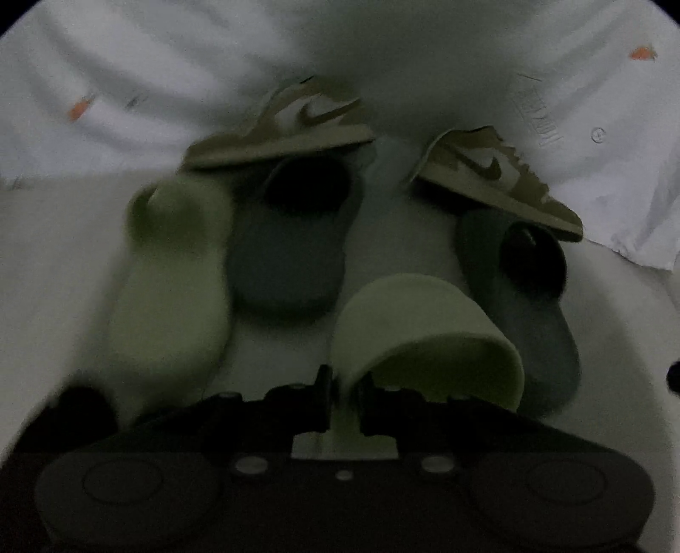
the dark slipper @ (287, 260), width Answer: It measures about 0.091 m.
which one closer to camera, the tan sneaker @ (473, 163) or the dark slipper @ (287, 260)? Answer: The dark slipper, by the look of it.
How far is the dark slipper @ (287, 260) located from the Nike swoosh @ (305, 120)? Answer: roughly 0.188 m
